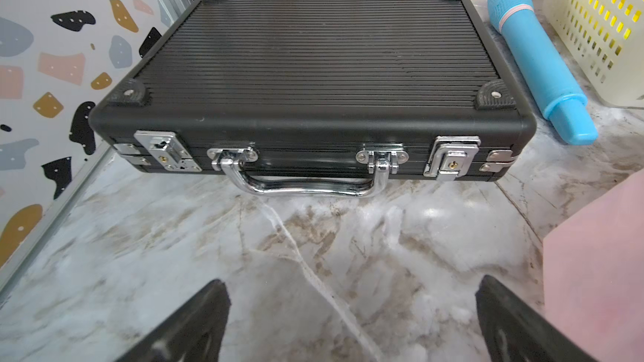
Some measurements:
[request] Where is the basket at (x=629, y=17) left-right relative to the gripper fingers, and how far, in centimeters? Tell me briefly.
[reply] Approximately 22.6 centimetres right.
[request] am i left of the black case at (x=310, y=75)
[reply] nope
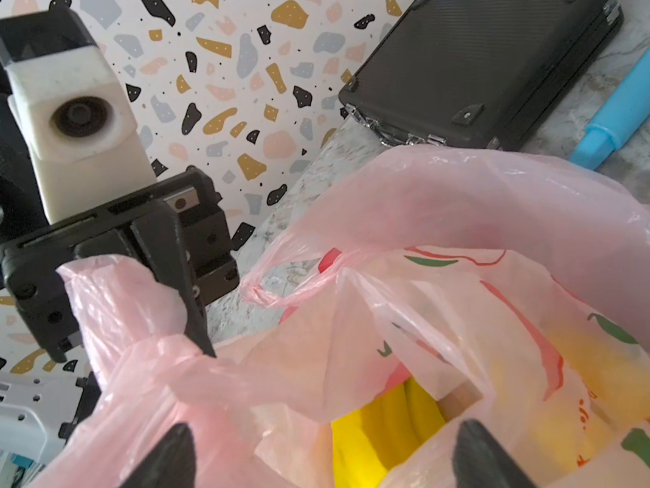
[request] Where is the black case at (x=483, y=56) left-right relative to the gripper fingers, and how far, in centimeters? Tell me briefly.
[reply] Approximately 16.4 centimetres right.
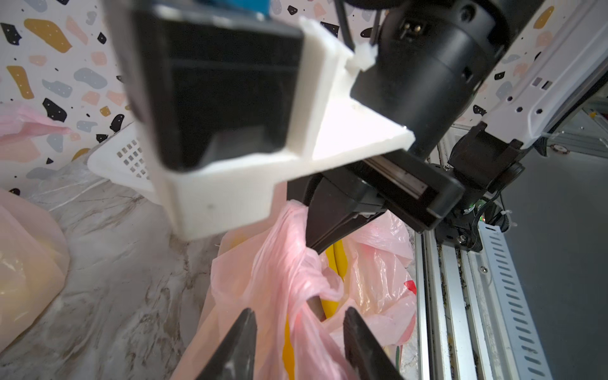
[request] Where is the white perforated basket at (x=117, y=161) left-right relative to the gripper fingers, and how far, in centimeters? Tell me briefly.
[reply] Approximately 28.4 centimetres left.
